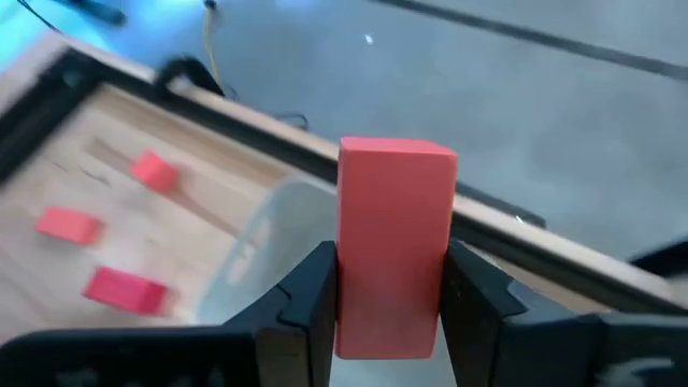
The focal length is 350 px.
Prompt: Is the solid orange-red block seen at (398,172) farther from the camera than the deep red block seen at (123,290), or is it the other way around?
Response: The farther one is the deep red block.

